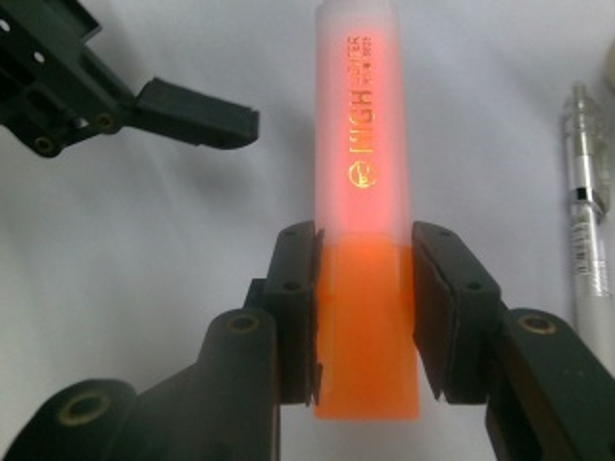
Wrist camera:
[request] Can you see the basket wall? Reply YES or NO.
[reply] NO
